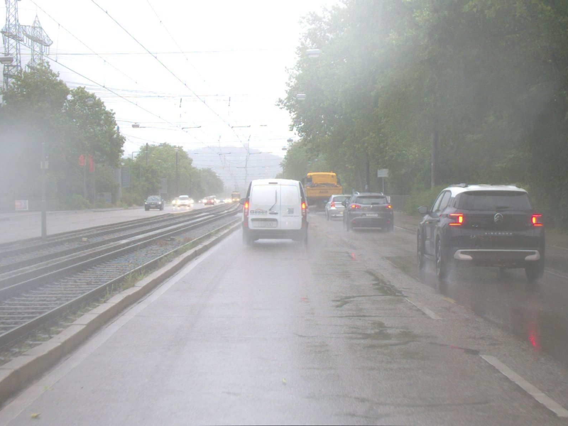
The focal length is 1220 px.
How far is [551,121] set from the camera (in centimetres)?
3835

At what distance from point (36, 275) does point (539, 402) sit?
16.5 metres

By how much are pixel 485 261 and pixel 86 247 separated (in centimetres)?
1738

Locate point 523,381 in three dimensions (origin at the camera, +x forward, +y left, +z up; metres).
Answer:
(9.60, -1.89, -1.32)

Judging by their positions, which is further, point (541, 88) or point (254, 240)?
point (541, 88)

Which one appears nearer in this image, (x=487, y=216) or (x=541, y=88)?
(x=487, y=216)

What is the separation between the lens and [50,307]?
57.6 feet

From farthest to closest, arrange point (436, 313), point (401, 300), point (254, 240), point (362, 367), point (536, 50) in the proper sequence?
point (536, 50), point (254, 240), point (401, 300), point (436, 313), point (362, 367)

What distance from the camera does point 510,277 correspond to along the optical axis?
19.3 meters

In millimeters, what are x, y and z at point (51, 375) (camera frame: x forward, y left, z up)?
(9586, 1827, -1265)

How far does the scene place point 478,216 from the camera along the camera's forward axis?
19.3 m

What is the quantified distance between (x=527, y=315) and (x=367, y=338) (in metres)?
8.13

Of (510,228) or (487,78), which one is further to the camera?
(487,78)

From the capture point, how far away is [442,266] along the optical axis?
21.7 metres

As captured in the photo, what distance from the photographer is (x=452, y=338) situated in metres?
12.2

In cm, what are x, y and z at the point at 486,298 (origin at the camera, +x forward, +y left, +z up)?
(1946, -325, -136)

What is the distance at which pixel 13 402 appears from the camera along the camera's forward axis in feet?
27.3

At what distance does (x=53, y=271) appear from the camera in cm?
2512

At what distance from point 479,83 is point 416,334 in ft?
90.9

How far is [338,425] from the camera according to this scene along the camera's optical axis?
25.0 feet

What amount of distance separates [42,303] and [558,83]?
29207 mm

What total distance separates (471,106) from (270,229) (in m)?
10.0

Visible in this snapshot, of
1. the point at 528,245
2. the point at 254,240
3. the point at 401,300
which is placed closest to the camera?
the point at 401,300
